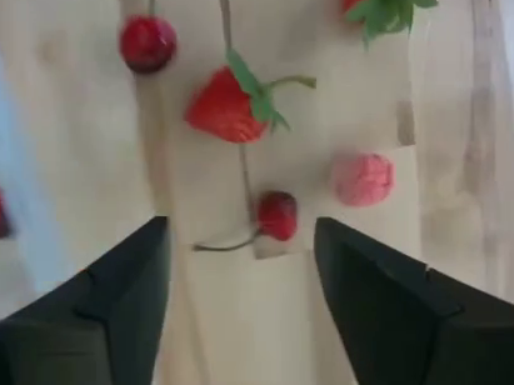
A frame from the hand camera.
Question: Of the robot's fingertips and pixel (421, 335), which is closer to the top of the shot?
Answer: the robot's fingertips

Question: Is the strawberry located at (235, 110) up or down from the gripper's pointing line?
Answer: up

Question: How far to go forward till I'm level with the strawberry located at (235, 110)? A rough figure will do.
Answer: about 6 cm

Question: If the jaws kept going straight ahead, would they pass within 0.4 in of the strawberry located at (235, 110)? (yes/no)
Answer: no

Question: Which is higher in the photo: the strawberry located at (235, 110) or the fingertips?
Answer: the strawberry located at (235, 110)

